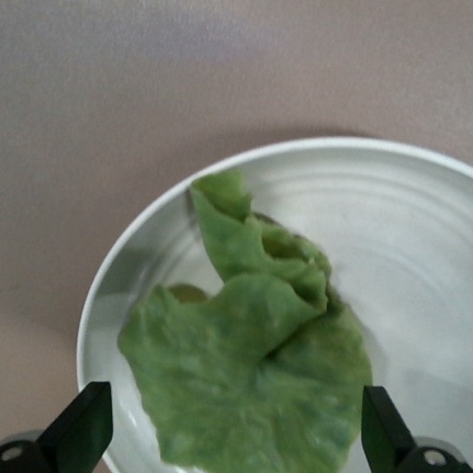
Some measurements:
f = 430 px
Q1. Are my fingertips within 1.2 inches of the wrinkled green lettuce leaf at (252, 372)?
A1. Yes

